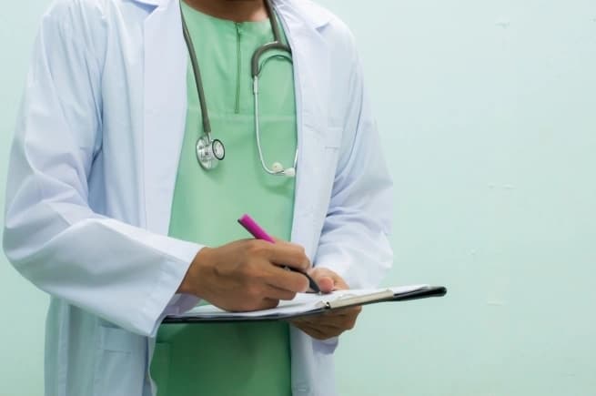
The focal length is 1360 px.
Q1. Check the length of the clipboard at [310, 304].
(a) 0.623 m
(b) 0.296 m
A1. b

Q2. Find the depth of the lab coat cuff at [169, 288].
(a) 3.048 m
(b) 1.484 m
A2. b

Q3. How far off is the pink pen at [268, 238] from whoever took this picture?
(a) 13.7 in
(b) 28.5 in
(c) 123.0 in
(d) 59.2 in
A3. d

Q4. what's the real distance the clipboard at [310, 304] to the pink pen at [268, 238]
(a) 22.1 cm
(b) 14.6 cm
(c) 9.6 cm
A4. c

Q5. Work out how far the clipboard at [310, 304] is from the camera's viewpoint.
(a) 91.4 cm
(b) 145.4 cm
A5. b

